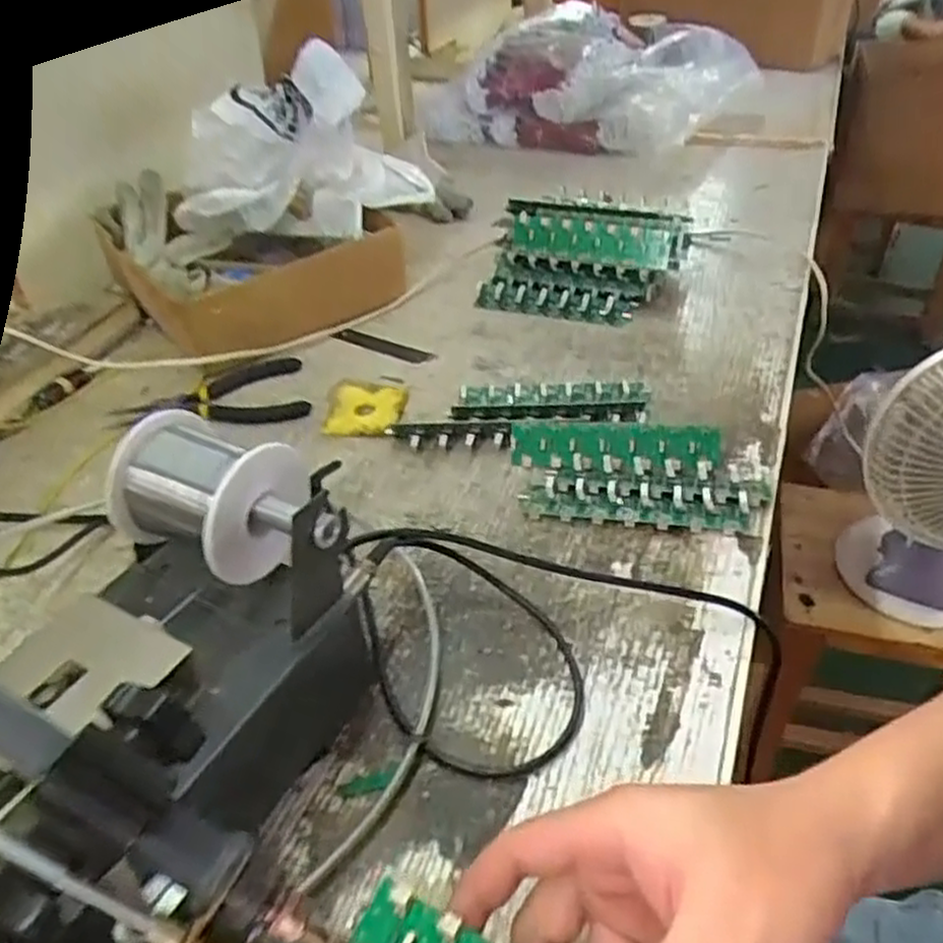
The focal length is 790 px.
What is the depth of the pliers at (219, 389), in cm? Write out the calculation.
Edges: (111, 414), (311, 405)
Actual span across the view: about 15.4 cm
Span in the image = sqrt((311 - 111)^2 + (414 - 405)^2) = 200 px
Distance = focal length * actual span / span in the image = 790 * 15.4 / 200 = 60.8 cm
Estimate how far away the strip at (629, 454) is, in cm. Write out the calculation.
Edges: (511, 445), (722, 454)
Actual span across the view: about 14.2 cm
Span in the image = sqrt((722 - 511)^2 + (454 - 445)^2) = 211 px
Distance = focal length * actual span / span in the image = 790 * 14.2 / 211 = 53.2 cm
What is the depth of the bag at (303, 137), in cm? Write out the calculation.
Edges: (184, 192), (434, 191)
Actual span across the view: about 22.4 cm
Span in the image = sqrt((434 - 184)^2 + (192 - 191)^2) = 250 px
Distance = focal length * actual span / span in the image = 790 * 22.4 / 250 = 70.8 cm
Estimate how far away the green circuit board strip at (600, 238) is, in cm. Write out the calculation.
Edges: (509, 229), (671, 252)
Actual span across the view: about 14.1 cm
Span in the image = sqrt((671 - 509)^2 + (252 - 229)^2) = 164 px
Distance = focal length * actual span / span in the image = 790 * 14.1 / 164 = 67.9 cm
